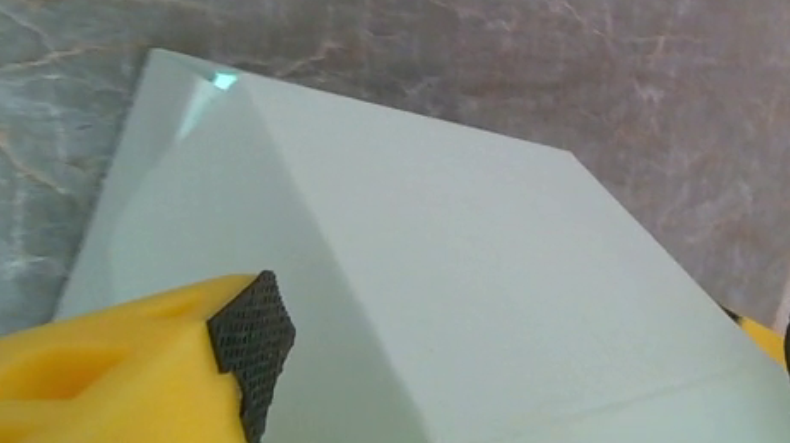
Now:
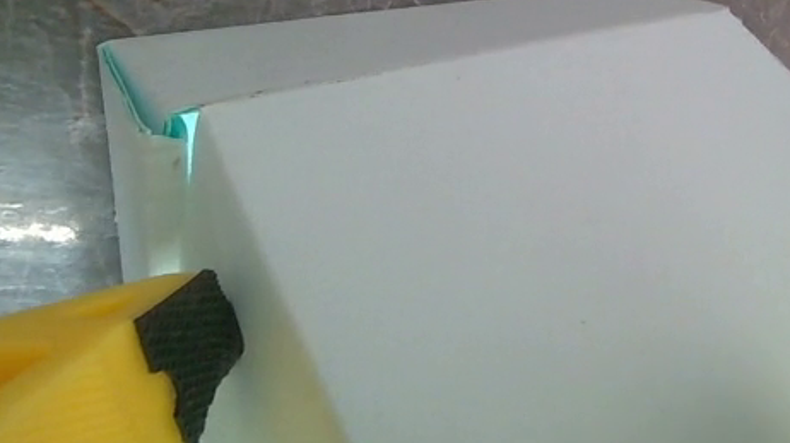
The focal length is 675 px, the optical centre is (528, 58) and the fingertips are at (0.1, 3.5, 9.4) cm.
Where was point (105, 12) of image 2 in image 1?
[35, 178]
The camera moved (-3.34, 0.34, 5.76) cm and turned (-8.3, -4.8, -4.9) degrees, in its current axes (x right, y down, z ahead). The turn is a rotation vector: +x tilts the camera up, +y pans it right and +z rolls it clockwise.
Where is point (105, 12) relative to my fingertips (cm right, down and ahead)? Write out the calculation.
Match in image 1: (35, 178)
Lens distortion: small, but the point shifts too little to triangulate reliably
Depth by eye ≈ 12.3 cm
Right of the camera = (x - centre x) · depth / focal length = (105 - 528) · 12.3 / 675 = -7.7 cm
Down from the camera = (y - centre y) · depth / focal length = (12 - 58) · 12.3 / 675 = -0.8 cm
Offset = (right, down, depth) - fingertips = (-7.7, -0.8, 12.3) - (0.1, 3.5, 9.4) = (-7.8, -4.3, 2.9) cm
If I closed now, would that point be between the fingertips? no
